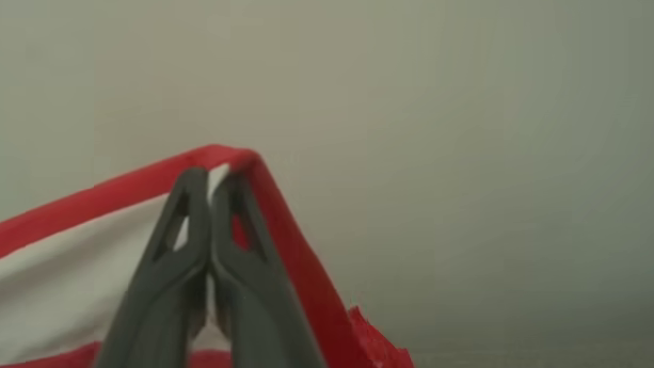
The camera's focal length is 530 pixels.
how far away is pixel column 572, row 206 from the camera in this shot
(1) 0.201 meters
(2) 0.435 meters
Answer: (2)
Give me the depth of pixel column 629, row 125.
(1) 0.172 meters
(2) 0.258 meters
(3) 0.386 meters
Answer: (3)
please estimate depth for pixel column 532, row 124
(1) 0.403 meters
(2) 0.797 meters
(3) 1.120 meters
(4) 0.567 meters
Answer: (1)
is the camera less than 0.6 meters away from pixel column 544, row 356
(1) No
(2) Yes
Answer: (2)
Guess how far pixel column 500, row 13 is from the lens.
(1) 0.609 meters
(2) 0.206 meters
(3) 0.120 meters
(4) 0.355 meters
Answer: (4)
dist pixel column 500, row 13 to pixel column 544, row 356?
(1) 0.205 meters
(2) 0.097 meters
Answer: (1)
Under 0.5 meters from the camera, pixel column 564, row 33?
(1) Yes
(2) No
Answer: (1)
